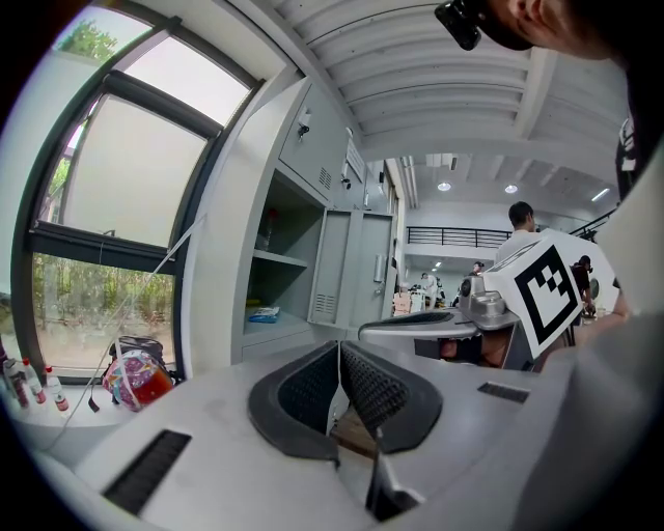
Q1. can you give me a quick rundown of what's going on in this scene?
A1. it's a wide fisheye view of a bright indoor space, with a gripper's dark textured fingers in the foreground. there are grey metal lockers with some doors open beside a large dark-framed window, and some bottles and a colorful bag sit near the window. on the right there are a few people and another device carrying a black and white square marker.

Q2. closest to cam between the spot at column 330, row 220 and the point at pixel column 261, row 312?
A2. The point at pixel column 261, row 312

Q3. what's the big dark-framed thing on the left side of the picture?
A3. a window

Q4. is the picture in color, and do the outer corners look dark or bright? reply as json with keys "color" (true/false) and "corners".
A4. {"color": true, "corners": "dark"}

